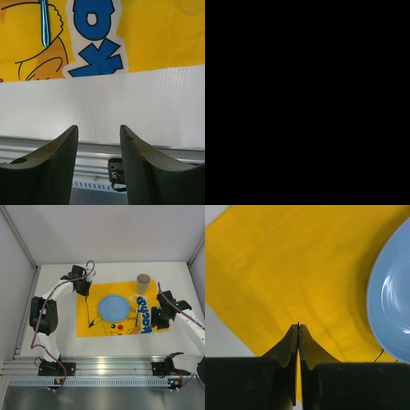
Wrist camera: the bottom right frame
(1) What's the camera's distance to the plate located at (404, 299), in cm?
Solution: It's roughly 21.8 cm from the lens.
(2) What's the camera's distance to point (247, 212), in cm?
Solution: It's roughly 17.1 cm from the lens.
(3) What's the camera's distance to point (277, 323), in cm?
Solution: It's roughly 20.9 cm from the lens.
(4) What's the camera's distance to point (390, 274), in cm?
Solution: It's roughly 20.4 cm from the lens.
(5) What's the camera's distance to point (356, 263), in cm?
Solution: It's roughly 19.9 cm from the lens.
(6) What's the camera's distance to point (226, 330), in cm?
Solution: It's roughly 20.5 cm from the lens.
